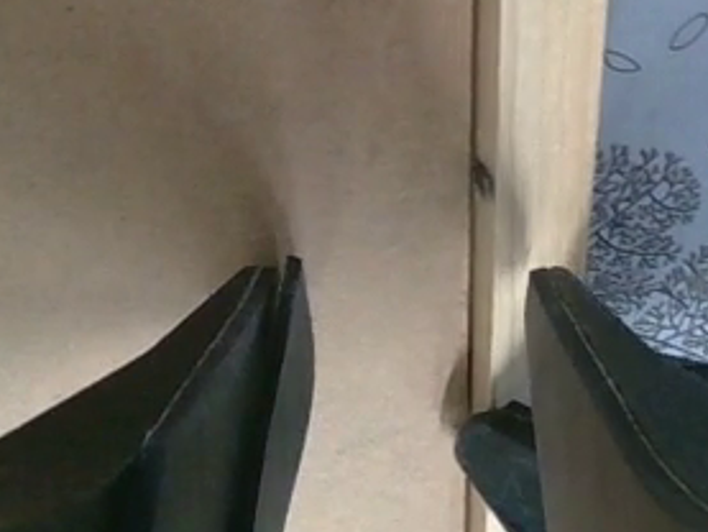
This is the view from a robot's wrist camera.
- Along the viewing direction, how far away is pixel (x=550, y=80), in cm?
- 14.6 centimeters
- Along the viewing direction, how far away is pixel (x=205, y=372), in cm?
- 10.3 centimeters
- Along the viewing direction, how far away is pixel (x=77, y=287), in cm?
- 14.5 centimeters
